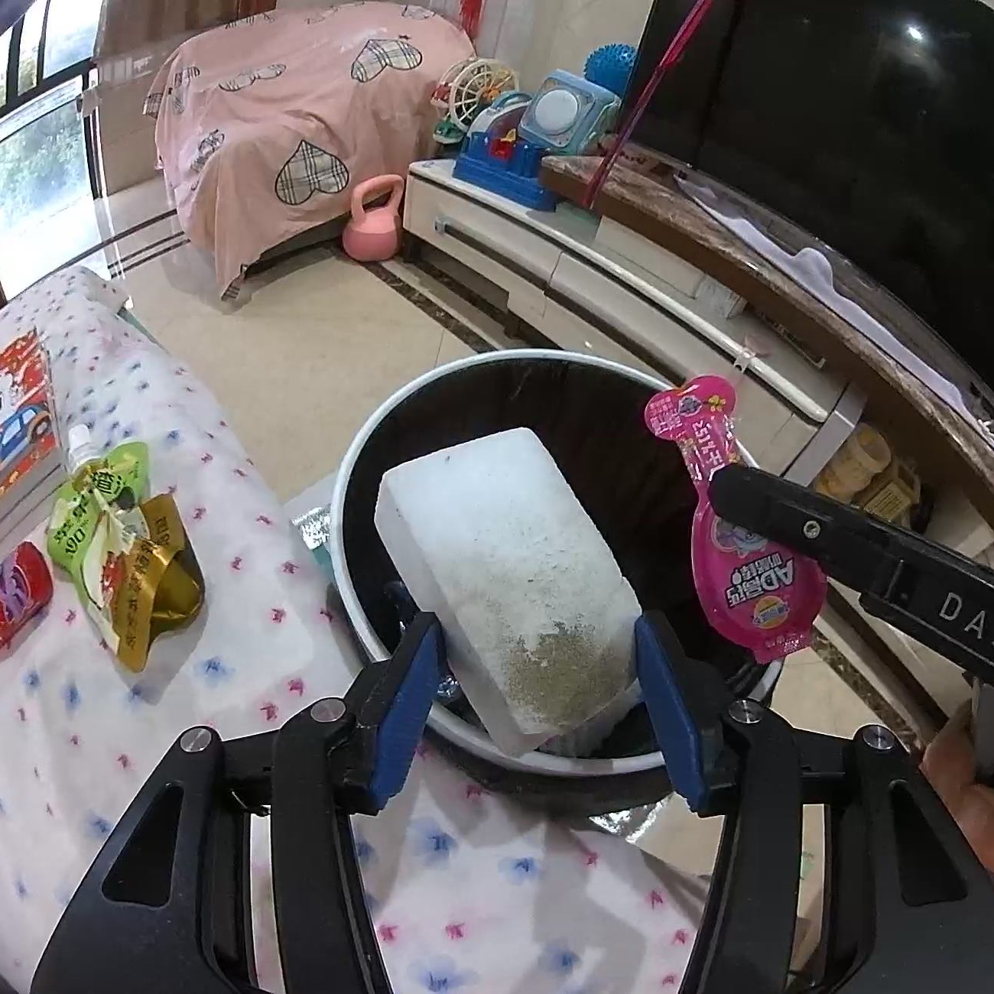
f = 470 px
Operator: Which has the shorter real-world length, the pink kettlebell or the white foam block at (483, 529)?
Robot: the white foam block
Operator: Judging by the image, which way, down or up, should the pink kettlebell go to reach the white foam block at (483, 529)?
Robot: down
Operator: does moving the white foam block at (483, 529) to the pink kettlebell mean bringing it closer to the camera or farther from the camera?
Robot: farther
